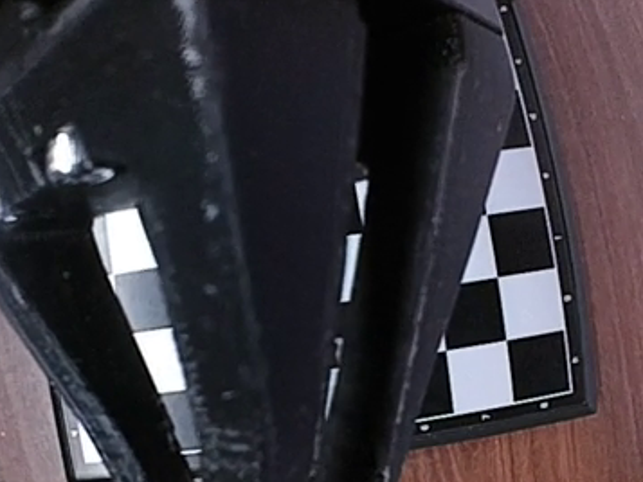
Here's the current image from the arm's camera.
[request] Quick one: depth of the spot at pixel (x=501, y=236) in millimetres? Reply in plain English.
[reply] Roughly 298 millimetres from the viewpoint.
[request] The spot at pixel (x=11, y=373) and the spot at pixel (x=409, y=277): which is further from the camera? Reply in plain English.
[reply] The spot at pixel (x=11, y=373) is the more distant one.
[request] How far does the spot at pixel (x=362, y=396) lie from the point of view of this shot in millimetres? Reply in plain English.
[reply] I'd say 75 millimetres.
[request] What's the z-distance of the spot at pixel (x=24, y=256) from the camera in millimetres? Reply in plain English.
[reply] It's roughly 72 millimetres from the lens.
